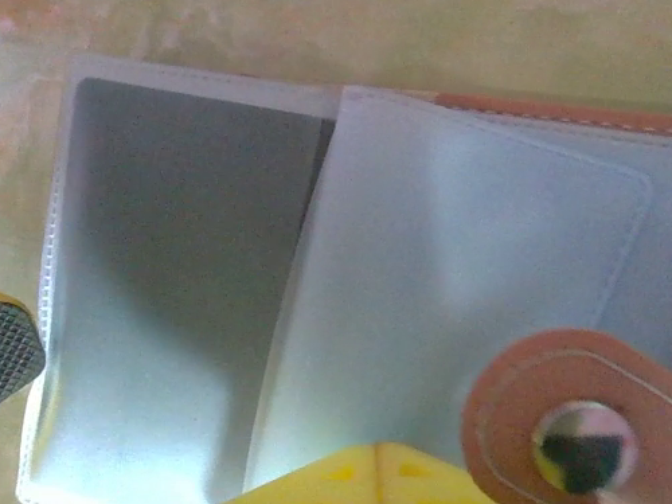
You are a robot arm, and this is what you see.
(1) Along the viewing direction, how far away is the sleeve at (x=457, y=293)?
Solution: 8.2 cm
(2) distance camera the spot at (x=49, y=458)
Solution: 13.8 cm
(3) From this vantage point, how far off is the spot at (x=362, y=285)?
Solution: 8.9 cm
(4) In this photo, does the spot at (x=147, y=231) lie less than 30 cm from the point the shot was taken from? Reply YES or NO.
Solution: YES
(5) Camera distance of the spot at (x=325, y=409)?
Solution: 9.2 cm
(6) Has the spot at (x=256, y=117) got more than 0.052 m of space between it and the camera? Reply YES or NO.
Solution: YES
